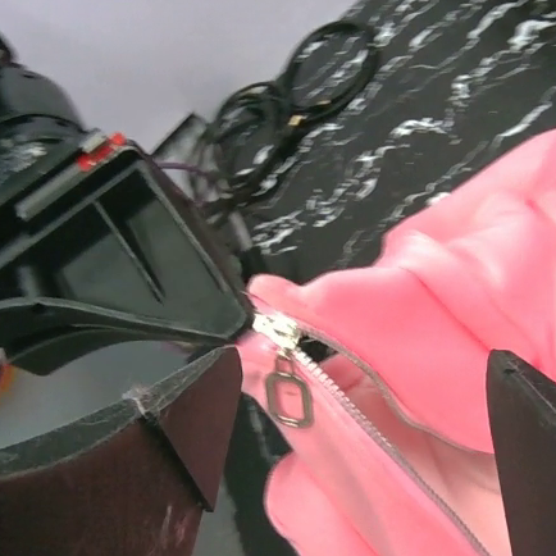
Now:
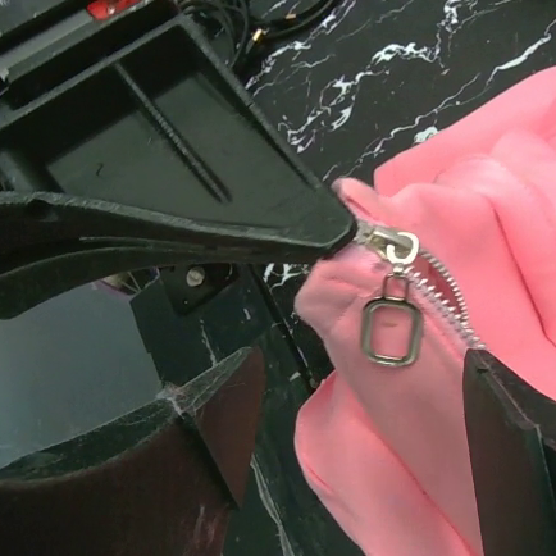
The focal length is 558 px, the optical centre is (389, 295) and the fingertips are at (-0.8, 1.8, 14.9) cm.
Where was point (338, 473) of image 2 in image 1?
[296, 520]
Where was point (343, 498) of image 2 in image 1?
[302, 543]
